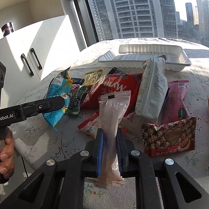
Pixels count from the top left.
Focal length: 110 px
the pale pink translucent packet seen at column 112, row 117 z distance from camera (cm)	12.5
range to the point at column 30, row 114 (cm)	11.8
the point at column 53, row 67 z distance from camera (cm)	58.1
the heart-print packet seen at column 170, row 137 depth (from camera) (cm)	10.6
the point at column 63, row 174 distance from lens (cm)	6.5
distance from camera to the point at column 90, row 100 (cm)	19.5
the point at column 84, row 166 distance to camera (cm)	6.9
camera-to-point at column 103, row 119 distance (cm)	13.2
